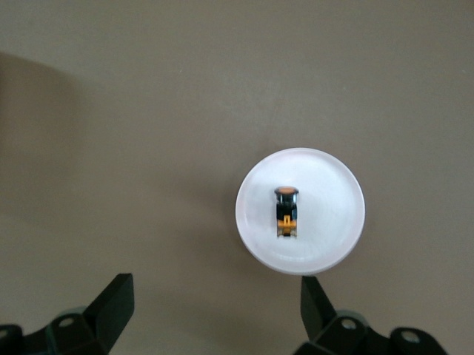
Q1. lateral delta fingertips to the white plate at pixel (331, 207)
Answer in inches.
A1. Right 5.9in.

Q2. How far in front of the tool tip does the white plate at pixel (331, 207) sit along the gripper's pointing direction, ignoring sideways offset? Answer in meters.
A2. 0.257m.

